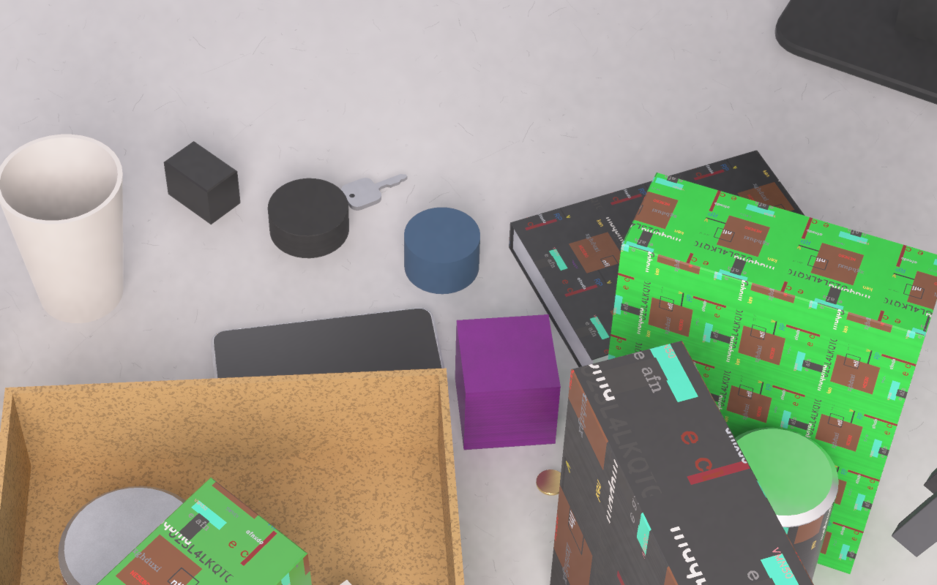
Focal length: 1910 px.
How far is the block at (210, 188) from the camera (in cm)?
128.1
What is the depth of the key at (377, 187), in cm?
136.4
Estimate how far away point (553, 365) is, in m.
1.162
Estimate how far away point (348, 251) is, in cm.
129.9
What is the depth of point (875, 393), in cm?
101.2
